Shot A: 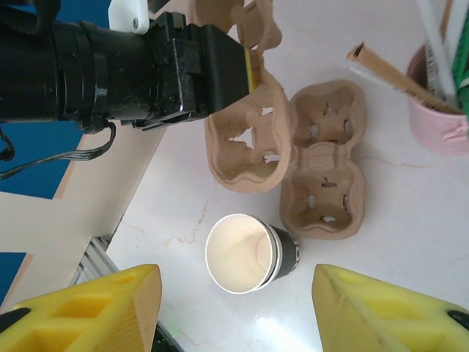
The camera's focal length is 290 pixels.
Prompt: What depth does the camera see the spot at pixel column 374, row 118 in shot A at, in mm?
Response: 399 millimeters

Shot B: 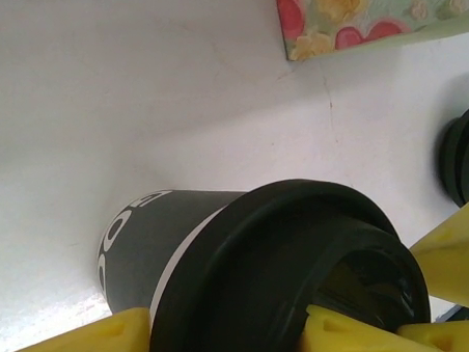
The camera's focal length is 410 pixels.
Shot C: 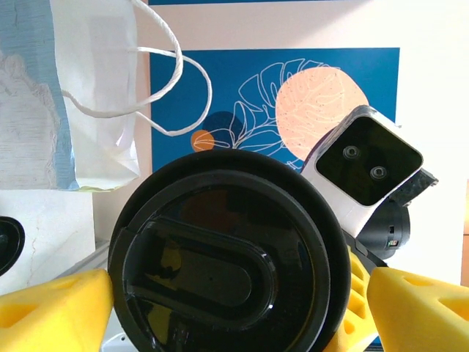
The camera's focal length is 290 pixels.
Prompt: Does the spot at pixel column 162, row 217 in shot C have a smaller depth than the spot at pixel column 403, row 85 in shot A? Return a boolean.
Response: true

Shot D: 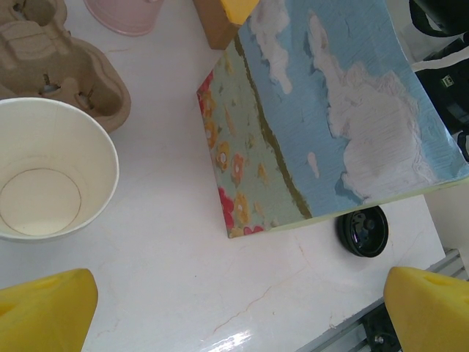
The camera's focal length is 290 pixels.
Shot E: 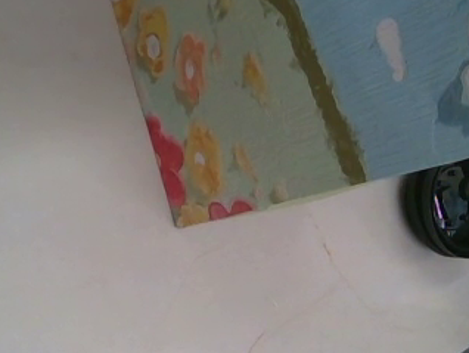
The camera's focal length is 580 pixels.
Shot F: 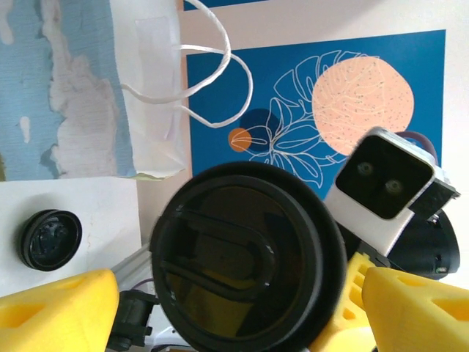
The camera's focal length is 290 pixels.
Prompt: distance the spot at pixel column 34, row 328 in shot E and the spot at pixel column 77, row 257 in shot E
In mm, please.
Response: 41 millimeters

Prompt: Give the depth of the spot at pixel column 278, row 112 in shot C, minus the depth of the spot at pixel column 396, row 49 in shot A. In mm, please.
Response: 321 millimeters

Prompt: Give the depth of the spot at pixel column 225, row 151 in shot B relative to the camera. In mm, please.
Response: 219 millimeters

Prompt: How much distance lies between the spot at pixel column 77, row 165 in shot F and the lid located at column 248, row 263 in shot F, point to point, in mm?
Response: 176 millimeters

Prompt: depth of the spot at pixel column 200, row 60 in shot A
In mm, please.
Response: 189 millimeters

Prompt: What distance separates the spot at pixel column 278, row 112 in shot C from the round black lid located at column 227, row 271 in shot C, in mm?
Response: 673 millimeters

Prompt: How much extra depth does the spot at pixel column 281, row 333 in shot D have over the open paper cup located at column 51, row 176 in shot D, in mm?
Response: 107 millimeters

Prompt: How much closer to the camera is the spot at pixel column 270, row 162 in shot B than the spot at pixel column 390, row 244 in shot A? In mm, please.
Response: 117 millimeters

